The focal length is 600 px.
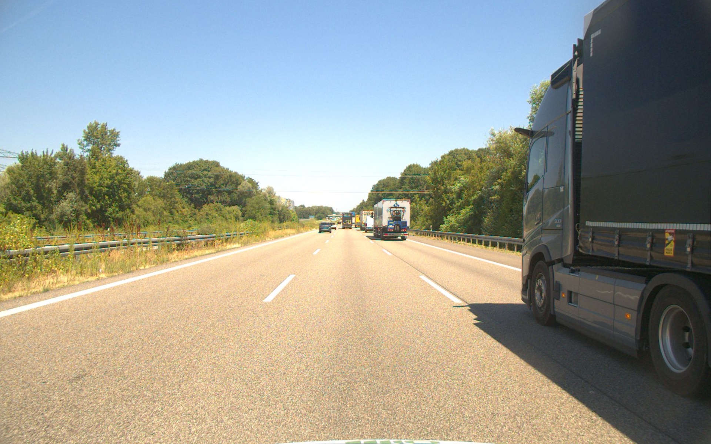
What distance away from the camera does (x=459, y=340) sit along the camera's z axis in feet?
26.0

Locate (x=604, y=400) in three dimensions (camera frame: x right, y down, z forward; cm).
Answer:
(212, 152, 523)

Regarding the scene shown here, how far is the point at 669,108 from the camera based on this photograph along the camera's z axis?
5718 millimetres

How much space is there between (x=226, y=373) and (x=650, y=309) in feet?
14.3

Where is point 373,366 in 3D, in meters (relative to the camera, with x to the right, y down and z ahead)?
(0.13, 1.53, 6.49)

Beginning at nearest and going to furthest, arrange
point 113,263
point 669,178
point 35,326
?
1. point 669,178
2. point 35,326
3. point 113,263

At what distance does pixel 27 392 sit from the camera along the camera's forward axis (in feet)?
17.7

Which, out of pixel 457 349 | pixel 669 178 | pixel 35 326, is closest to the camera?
pixel 669 178

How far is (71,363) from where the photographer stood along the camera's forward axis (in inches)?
256

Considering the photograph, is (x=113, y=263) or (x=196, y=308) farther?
(x=113, y=263)

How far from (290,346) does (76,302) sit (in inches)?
226

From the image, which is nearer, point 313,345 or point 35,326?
point 313,345

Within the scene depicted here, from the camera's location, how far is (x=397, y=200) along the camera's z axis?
178 ft

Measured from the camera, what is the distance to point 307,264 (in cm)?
2178

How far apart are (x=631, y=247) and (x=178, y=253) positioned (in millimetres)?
23863

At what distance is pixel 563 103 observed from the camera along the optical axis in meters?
8.89

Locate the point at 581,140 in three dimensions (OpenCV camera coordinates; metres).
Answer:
(2.99, -1.01, 8.10)

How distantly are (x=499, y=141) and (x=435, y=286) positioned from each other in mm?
37016

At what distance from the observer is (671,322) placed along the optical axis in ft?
18.4

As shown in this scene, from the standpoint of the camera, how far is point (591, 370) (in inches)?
248

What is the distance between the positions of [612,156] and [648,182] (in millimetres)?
842

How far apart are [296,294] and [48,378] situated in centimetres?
707

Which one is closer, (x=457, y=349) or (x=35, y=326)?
(x=457, y=349)
